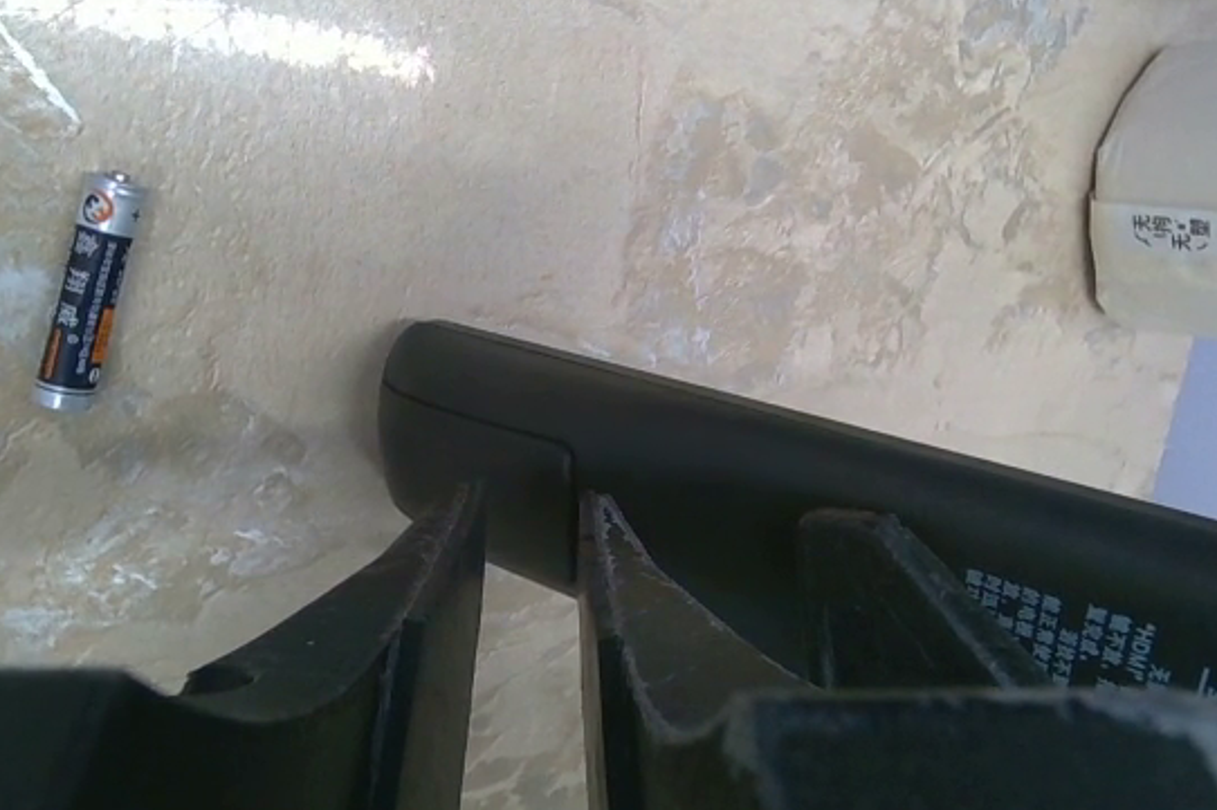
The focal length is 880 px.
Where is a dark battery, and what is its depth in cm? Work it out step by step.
Pixel: (108, 212)
Opposite edges: (61, 409), (118, 174)
Span in pixels = sqrt((118 - 61)^2 + (409 - 174)^2) = 242 px
Actual span ≈ 4.3 cm
Depth = focal length * actual span / span in pixels = 880 * 4.3 / 242 = 15.6 cm
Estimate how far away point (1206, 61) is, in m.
0.34
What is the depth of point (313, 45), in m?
0.17
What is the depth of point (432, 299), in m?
0.20
